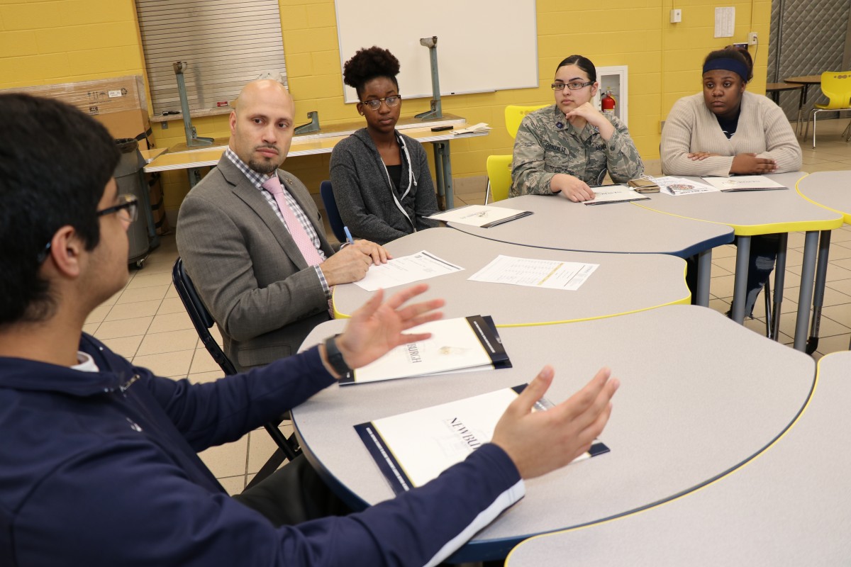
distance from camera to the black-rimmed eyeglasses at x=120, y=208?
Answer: Roughly 117.2 cm.
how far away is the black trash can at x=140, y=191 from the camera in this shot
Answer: Roughly 451.1 cm.
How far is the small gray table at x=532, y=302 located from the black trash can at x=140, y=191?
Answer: Roughly 318.9 cm.
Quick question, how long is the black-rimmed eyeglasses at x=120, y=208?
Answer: Roughly 15.6 cm.
